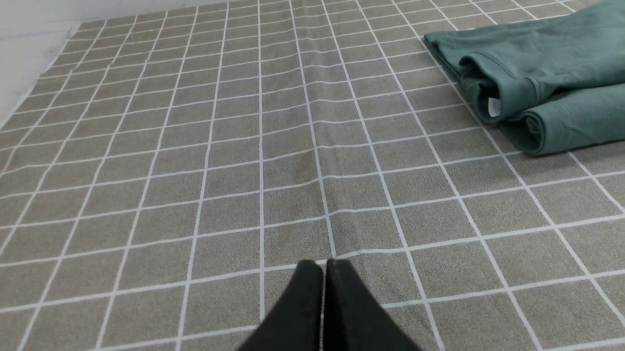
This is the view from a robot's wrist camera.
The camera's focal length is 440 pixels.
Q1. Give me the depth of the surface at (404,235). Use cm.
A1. Around 28.8 cm.

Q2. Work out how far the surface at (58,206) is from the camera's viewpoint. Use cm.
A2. I'd say 34.7 cm.

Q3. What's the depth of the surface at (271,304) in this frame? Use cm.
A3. Looks like 25.8 cm.

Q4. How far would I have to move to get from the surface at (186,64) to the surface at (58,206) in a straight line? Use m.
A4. The distance is about 0.246 m.

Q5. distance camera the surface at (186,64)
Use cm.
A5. 52.7 cm from the camera.

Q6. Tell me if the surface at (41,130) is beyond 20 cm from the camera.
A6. Yes

